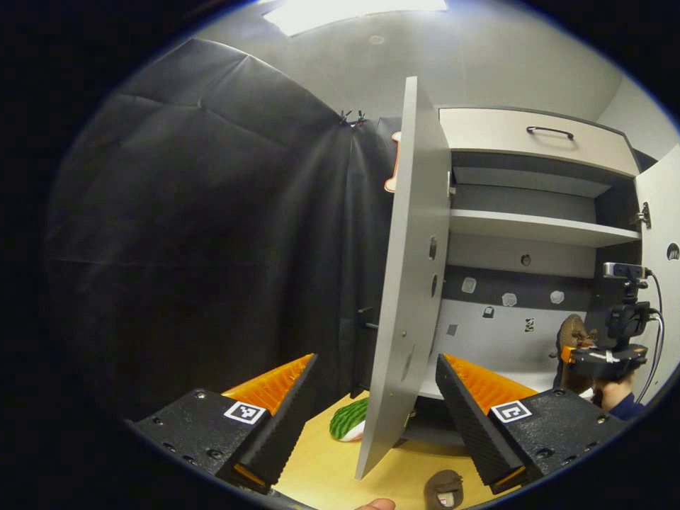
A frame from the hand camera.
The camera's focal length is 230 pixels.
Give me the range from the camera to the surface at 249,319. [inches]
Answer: It's 24.2in away.
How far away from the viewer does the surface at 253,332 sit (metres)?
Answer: I'd say 0.619m.
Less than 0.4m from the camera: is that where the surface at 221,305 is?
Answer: no
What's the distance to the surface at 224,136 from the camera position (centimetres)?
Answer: That's 45.8cm.
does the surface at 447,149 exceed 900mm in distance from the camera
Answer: no
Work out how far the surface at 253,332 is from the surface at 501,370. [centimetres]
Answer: Around 76.9cm.
